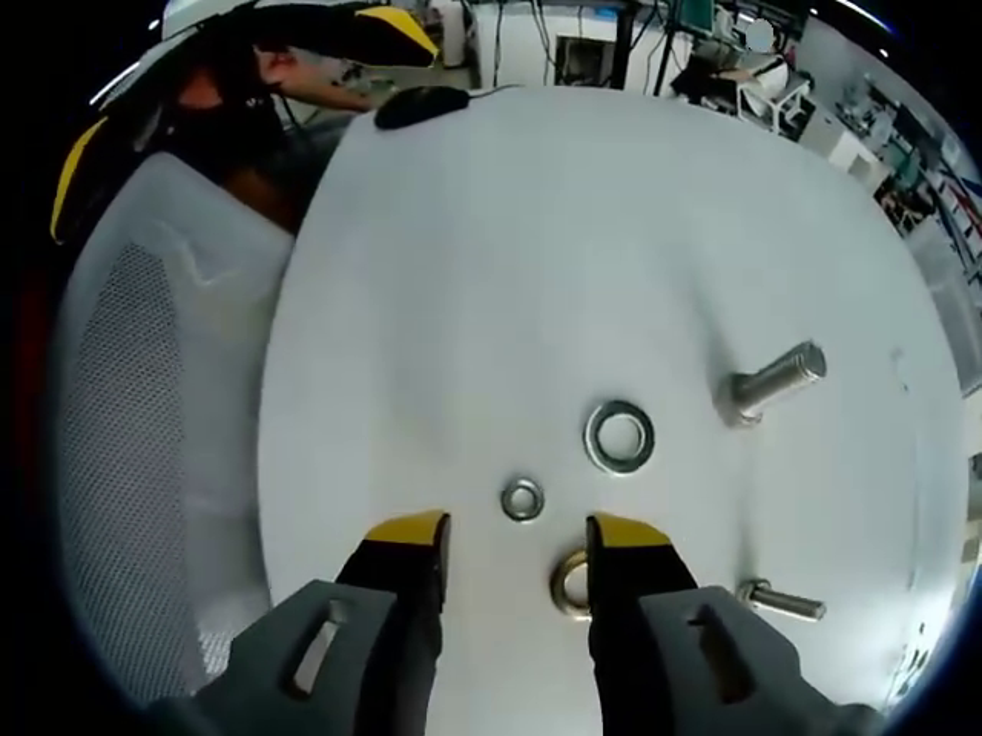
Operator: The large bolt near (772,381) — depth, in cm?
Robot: That's 10.9 cm.
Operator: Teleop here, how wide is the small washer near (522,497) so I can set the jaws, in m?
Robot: It measures about 0.019 m.
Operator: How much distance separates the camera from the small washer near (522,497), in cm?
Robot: 13.9 cm or so.
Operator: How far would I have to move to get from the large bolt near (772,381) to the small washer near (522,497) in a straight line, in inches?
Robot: roughly 5.0 in
